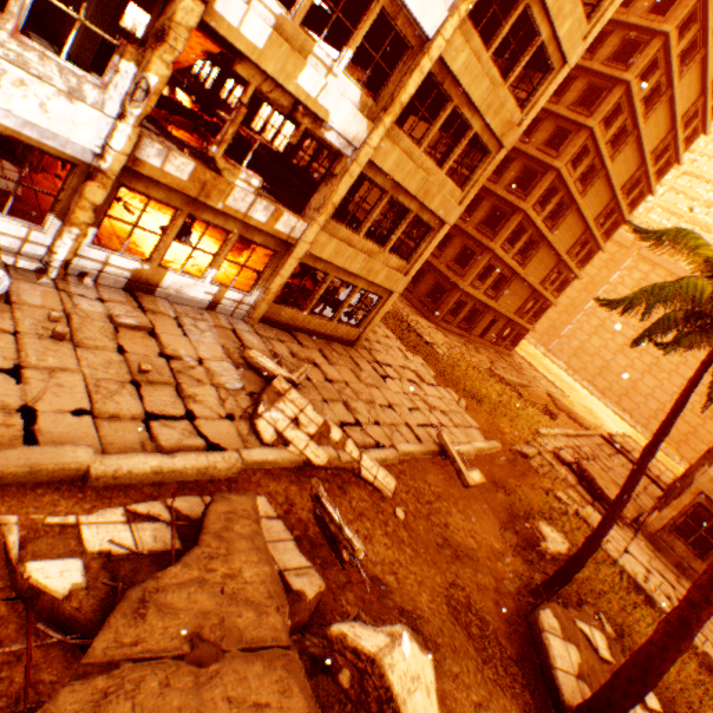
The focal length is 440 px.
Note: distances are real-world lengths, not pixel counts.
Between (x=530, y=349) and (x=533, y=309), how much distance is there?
1393 centimetres

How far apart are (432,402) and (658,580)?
879 cm

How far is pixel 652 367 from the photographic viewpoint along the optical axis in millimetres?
55215

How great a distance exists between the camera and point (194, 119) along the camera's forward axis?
17048 millimetres

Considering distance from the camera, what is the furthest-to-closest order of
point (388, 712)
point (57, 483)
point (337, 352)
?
1. point (337, 352)
2. point (57, 483)
3. point (388, 712)

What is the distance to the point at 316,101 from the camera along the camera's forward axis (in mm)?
9522

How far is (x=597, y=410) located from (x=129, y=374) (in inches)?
1787

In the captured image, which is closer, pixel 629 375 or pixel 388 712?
pixel 388 712

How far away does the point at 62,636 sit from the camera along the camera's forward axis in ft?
13.4

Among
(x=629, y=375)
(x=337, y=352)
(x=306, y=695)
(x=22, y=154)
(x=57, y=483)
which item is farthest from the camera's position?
(x=629, y=375)

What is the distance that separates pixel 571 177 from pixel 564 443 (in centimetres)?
1754

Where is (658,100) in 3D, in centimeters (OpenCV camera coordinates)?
(2007, -1704, 2746)

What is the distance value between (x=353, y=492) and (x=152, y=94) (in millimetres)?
8538

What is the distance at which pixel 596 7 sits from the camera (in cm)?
1232

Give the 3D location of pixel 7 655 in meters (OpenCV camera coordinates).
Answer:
(-3.01, 2.57, 4.17)

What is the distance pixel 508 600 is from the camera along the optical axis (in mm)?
9369

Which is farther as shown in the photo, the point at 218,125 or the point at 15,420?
the point at 218,125

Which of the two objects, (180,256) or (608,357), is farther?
(608,357)

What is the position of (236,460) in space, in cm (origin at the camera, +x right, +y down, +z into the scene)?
(-205, 175, 786)

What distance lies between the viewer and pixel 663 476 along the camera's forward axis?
35288mm

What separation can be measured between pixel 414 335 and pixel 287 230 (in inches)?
518

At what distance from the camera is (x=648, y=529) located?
1725 cm

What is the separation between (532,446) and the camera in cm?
1859
